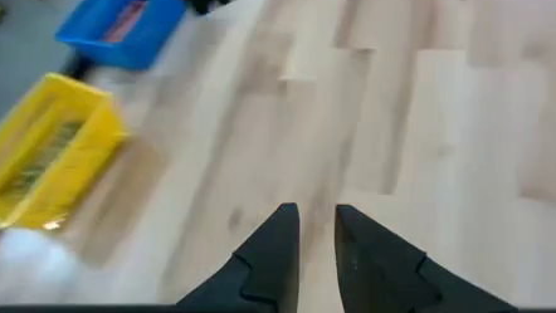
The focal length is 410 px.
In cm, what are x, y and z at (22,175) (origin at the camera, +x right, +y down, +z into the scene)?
(-28.1, 2.1, 44.6)

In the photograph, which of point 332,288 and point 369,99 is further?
point 369,99

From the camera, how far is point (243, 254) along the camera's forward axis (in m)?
0.075

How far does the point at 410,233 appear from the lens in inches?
12.01

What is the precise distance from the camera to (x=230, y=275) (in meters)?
0.067

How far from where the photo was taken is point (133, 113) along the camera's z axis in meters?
0.459

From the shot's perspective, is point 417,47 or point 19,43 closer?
point 417,47

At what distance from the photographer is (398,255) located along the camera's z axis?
0.248 feet

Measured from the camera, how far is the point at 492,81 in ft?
1.147

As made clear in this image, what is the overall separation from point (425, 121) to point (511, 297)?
15.1 centimetres

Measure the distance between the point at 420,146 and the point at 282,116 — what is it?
13.2 cm

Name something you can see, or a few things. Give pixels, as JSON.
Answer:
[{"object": "blue bin", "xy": [120, 23]}]

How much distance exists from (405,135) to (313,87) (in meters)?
0.105

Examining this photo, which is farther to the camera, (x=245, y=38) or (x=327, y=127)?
(x=245, y=38)

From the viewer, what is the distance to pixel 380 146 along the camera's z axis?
1.146 feet

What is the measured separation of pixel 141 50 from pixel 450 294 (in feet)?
1.544

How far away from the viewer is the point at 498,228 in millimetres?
288

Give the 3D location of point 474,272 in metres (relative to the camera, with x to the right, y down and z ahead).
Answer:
(0.135, 0.080, 0.279)
